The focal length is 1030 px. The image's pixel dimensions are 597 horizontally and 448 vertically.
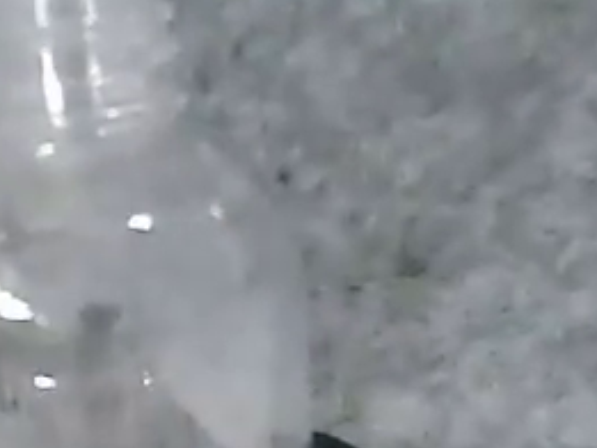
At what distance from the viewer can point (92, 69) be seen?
4.30 inches

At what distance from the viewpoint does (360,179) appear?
0.127m

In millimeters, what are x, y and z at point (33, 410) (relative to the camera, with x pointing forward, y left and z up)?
(116, 31, -22)

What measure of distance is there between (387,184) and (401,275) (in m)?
0.012

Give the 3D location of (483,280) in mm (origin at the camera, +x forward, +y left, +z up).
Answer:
(134, -23, -7)

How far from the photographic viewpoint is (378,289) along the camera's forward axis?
5.18 inches

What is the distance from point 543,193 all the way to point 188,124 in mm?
46

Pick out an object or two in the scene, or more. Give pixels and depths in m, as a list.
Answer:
- bottle (101, 421): 0.118 m

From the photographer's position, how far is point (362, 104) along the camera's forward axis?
124 millimetres

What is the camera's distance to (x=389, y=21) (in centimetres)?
12.2

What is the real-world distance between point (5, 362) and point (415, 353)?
0.053 metres

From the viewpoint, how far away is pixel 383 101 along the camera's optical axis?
4.91 inches

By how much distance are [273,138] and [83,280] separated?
0.028m

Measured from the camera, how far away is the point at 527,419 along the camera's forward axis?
141 millimetres

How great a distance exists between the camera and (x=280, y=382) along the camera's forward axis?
125 mm
